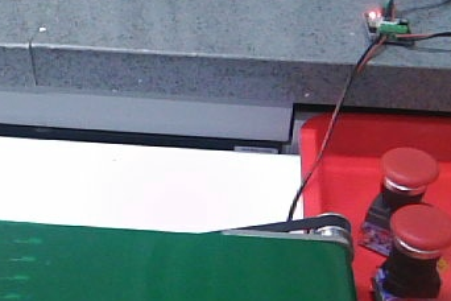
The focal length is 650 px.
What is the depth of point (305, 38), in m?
0.536
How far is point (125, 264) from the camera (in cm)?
38.3
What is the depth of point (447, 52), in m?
0.513
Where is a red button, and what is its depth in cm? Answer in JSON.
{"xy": [409, 168], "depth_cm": 43.5}
